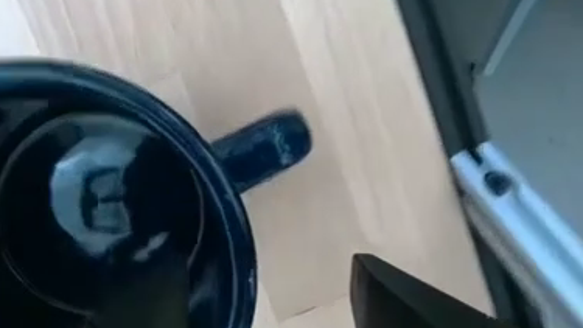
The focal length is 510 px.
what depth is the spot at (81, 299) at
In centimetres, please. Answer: 15.4 centimetres
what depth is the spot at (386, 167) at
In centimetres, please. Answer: 21.1 centimetres
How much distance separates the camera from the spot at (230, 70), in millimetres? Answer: 195 millimetres
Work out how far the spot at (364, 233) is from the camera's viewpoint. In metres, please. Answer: 0.211 metres
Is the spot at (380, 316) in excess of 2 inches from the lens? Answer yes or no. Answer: yes
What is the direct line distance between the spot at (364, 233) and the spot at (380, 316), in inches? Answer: 4.8 inches
